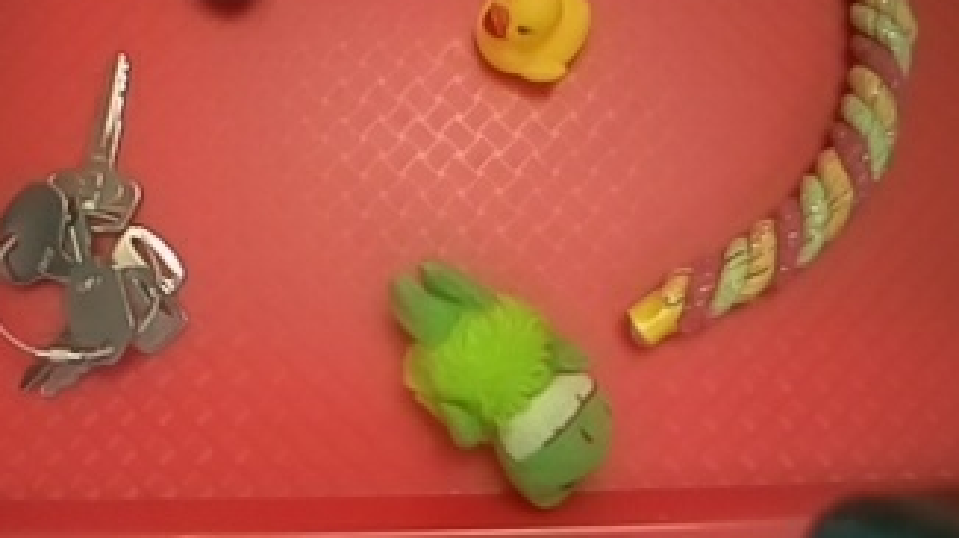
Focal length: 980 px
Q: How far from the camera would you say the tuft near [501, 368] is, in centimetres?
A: 25.3 centimetres
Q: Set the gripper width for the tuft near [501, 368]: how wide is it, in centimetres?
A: 3.9 centimetres
